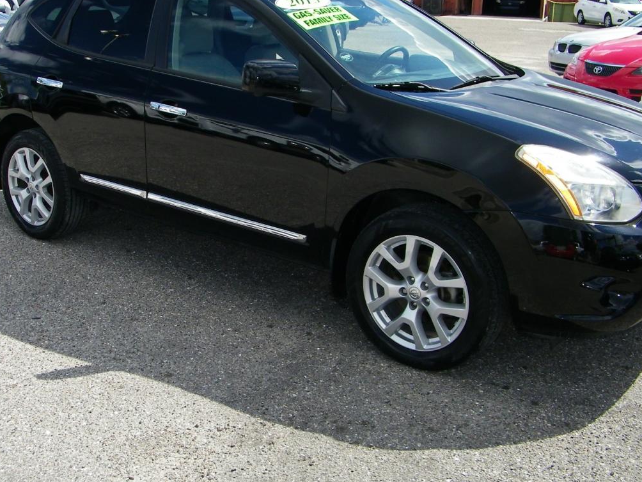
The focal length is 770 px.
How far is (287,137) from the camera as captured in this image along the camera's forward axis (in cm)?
382

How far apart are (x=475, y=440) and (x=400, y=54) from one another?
2110 millimetres

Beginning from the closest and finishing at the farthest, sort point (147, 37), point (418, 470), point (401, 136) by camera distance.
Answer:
point (418, 470), point (401, 136), point (147, 37)

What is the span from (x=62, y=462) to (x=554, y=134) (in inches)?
97.1

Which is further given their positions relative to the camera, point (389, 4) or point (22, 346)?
point (389, 4)

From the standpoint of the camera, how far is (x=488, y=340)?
3496mm

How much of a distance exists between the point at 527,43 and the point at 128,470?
2235 centimetres

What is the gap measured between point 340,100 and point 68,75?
6.57 feet

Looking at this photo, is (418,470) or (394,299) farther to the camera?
(394,299)

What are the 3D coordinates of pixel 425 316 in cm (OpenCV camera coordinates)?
(49, 36, 367)

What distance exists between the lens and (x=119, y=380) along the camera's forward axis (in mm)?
3507

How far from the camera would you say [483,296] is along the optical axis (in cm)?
341

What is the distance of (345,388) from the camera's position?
11.5 ft

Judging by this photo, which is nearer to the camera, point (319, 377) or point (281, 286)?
point (319, 377)

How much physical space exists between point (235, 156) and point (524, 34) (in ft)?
82.7

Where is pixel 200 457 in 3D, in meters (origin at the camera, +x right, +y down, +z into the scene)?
(-0.47, 0.85, 2.99)

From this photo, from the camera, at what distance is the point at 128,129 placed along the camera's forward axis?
4469 millimetres

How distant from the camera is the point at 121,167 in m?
4.60

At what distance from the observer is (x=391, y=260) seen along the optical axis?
11.9 ft

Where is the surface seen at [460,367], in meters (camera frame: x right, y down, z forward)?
(0.66, 0.60, 3.71)

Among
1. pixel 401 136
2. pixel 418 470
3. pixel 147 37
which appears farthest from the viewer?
pixel 147 37

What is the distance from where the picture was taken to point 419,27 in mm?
4641

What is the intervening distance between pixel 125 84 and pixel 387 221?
1871 mm
